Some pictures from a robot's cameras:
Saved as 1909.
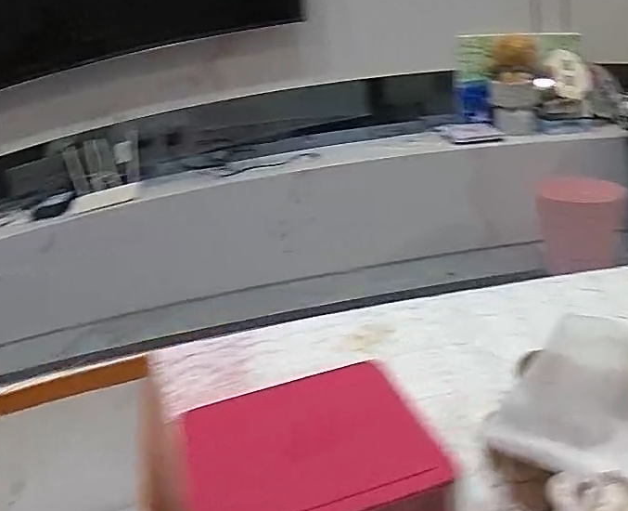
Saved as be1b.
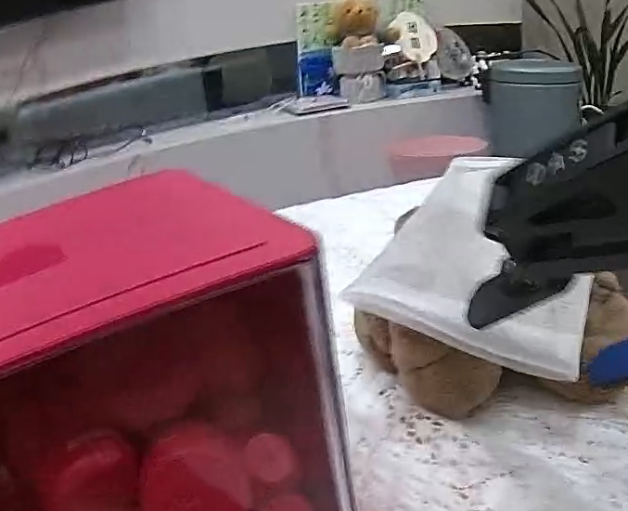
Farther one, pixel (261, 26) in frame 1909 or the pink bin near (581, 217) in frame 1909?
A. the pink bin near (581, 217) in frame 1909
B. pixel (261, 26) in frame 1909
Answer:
B.
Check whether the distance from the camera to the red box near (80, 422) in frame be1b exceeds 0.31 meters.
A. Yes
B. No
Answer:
B.
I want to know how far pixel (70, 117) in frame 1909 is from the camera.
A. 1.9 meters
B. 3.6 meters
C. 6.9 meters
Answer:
A.
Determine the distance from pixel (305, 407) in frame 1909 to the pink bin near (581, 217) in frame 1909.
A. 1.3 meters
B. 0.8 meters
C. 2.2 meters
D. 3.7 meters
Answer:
A.
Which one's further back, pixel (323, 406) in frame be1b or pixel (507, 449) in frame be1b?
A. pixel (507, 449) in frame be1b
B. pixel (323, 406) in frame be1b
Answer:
A.
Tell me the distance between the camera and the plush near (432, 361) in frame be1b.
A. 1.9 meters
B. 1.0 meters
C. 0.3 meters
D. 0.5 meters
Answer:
C.
